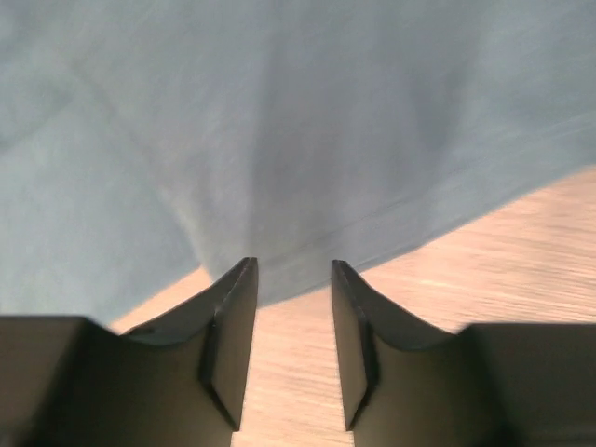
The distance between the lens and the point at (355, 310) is 4 in.
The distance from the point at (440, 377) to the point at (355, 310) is 2 in.
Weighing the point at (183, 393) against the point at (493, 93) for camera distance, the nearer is the point at (183, 393).
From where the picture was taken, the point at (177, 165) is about 7 in away.
